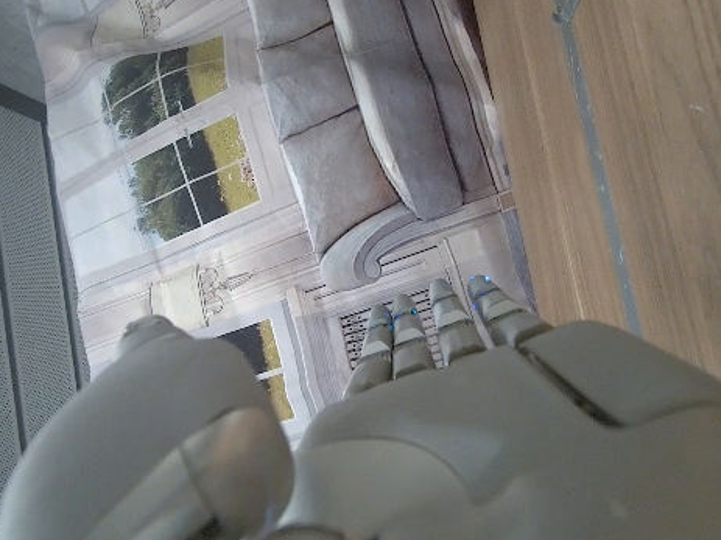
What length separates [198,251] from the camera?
0.66 m

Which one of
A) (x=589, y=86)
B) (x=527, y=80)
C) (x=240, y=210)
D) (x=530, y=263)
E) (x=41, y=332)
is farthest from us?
(x=41, y=332)

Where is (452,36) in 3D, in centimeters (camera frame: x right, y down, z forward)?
(15.3, -35.8, 59.2)

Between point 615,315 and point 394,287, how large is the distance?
0.33 meters

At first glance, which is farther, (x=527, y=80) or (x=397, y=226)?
(x=397, y=226)

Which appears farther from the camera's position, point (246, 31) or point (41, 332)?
point (41, 332)

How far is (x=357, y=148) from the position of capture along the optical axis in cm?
58.8

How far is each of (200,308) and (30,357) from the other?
3.347 ft

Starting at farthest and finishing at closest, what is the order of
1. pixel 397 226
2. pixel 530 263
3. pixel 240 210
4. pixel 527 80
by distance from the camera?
pixel 240 210
pixel 397 226
pixel 530 263
pixel 527 80

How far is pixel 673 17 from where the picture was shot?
177 millimetres

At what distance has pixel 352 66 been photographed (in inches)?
24.04

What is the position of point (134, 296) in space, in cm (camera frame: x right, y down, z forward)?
(-45.0, 4.9, 68.4)

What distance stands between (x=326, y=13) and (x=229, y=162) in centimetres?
31.7

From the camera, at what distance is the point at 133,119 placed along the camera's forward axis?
67.6 cm

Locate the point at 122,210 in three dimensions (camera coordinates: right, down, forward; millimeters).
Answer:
(-470, -107, 680)

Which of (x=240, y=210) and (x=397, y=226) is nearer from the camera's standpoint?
(x=397, y=226)

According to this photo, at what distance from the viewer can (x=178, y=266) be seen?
669 millimetres

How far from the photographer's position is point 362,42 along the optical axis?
0.62 metres

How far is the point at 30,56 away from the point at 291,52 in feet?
4.12

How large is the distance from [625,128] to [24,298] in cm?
167.8

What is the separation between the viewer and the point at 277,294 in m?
0.62

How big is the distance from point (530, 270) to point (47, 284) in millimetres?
1607

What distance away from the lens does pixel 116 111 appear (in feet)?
2.27
